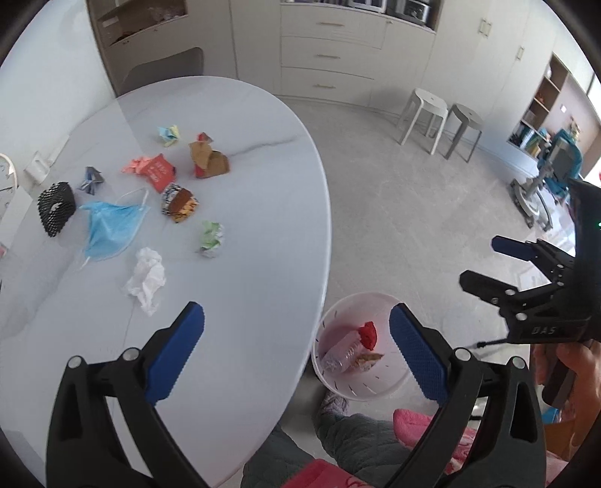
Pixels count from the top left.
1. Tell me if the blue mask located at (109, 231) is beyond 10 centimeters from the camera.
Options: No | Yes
Yes
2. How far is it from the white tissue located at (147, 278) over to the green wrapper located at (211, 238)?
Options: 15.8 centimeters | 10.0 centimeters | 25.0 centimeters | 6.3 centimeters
10.0 centimeters
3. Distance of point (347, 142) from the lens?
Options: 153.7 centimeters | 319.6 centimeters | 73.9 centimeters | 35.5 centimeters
153.7 centimeters
